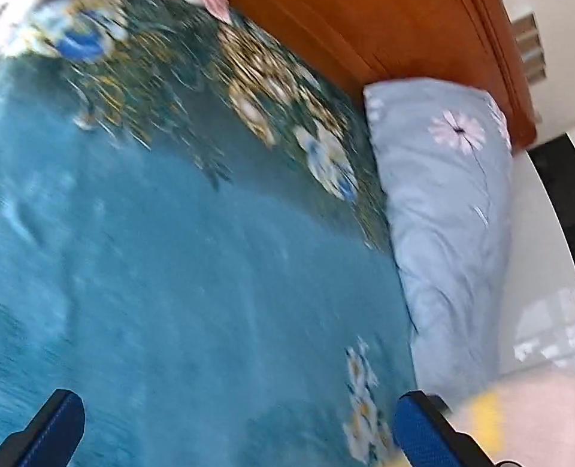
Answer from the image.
Q1. What's the distance between the teal floral blanket seen at <149, 283> and the light blue floral pillow seen at <448, 211>?
A1. Looks like 71.3 cm.

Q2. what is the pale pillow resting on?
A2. the bed

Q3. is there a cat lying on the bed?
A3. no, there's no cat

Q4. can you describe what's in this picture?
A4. a tilted view of a bed with a teal floral cover, a light blue pillow with a flower on it, a reddish-brown wooden edge along the top, and dark gripper tips at the bottom.

